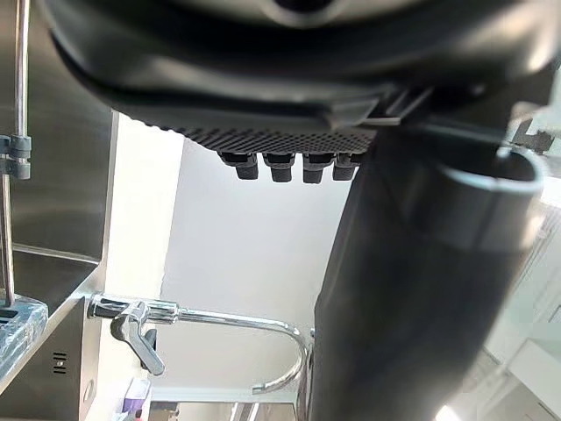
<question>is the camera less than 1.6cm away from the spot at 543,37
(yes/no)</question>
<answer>no</answer>
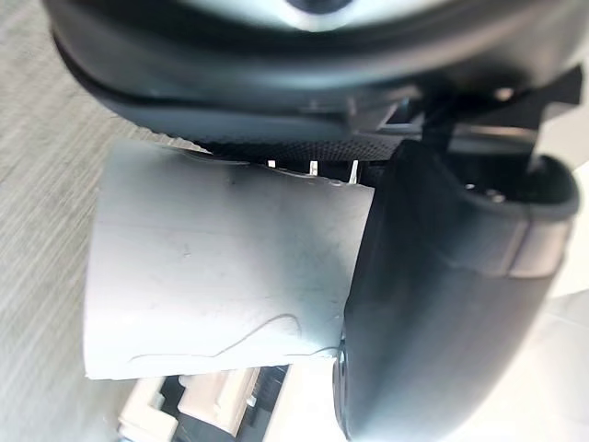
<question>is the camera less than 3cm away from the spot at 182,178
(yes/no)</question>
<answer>no</answer>
